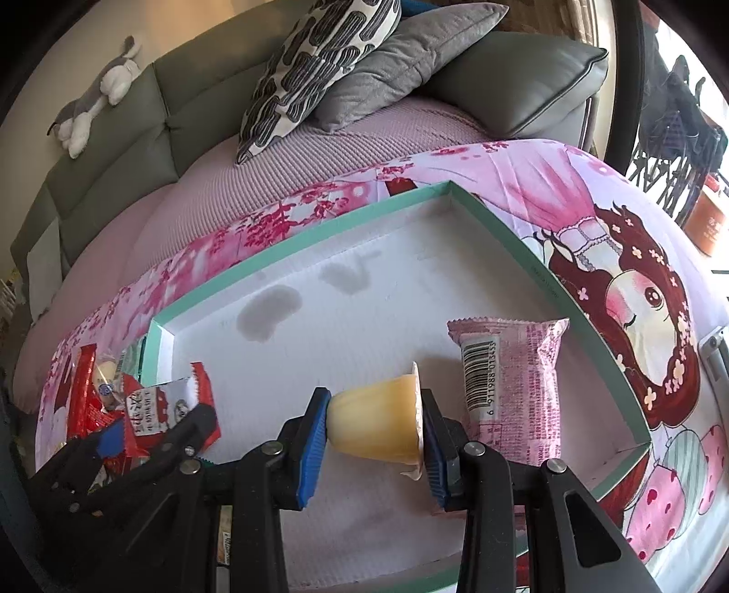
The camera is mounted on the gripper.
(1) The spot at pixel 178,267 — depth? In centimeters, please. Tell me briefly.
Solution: The depth is 28 centimeters.
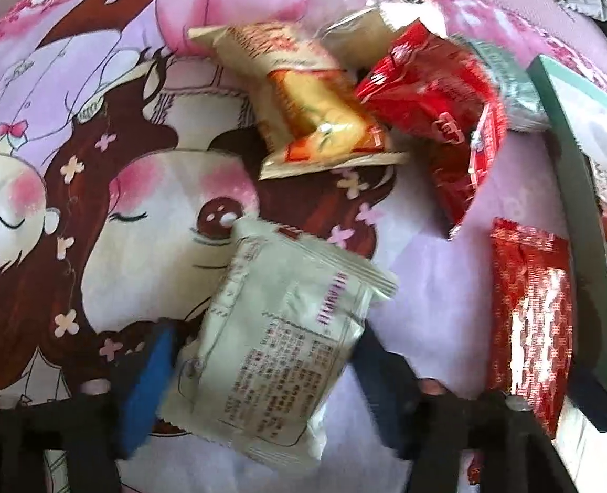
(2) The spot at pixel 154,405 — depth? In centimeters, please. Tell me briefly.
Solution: The depth is 8 centimeters.
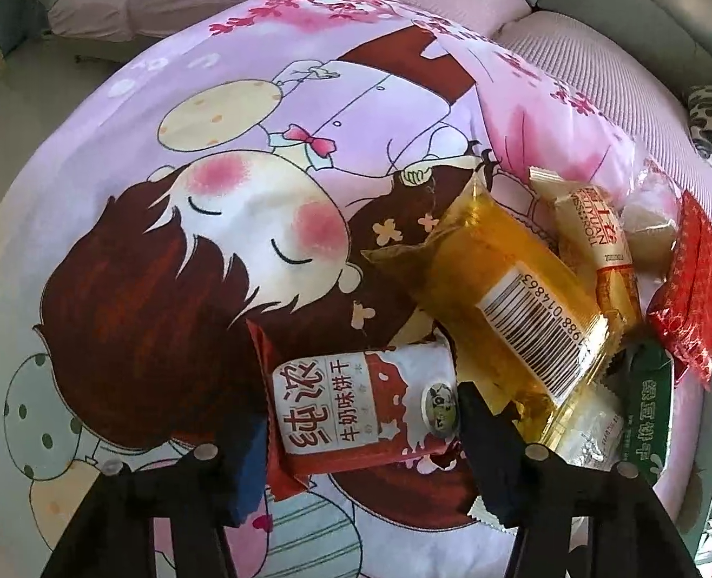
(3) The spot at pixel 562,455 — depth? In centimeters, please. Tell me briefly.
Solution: The depth is 10 centimeters.
